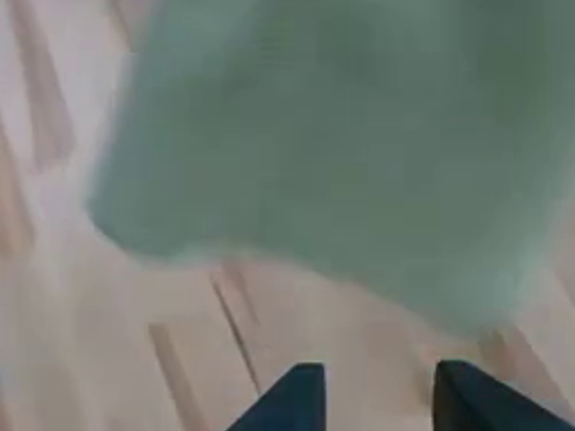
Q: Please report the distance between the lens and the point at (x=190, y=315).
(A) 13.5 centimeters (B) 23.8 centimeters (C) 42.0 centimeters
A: (C) 42.0 centimeters
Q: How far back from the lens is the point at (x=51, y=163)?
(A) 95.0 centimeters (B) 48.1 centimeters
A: (B) 48.1 centimeters
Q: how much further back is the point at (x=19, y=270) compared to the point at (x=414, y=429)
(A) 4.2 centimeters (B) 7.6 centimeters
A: (B) 7.6 centimeters
